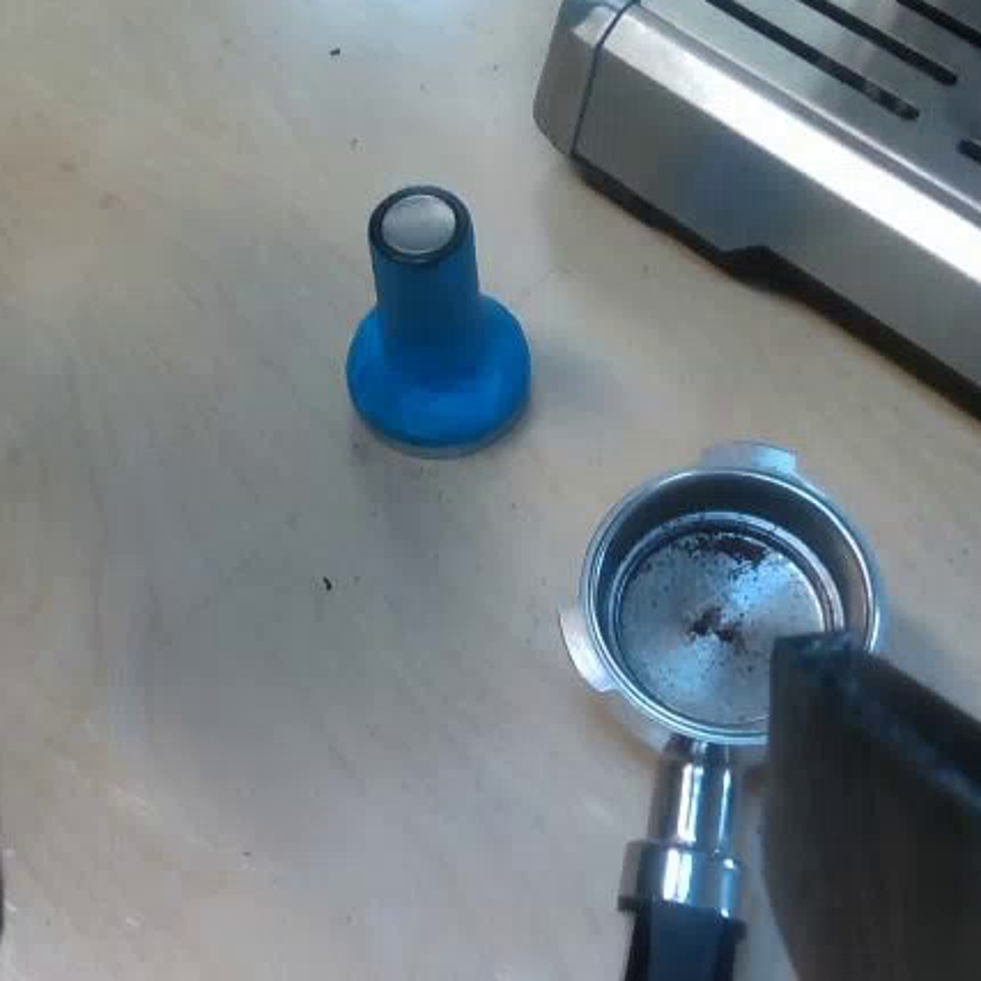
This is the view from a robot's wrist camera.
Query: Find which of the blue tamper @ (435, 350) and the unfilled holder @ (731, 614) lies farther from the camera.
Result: the blue tamper
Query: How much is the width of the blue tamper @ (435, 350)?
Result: approximately 4.3 cm
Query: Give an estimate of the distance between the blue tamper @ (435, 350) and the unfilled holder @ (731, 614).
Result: approximately 10.3 cm
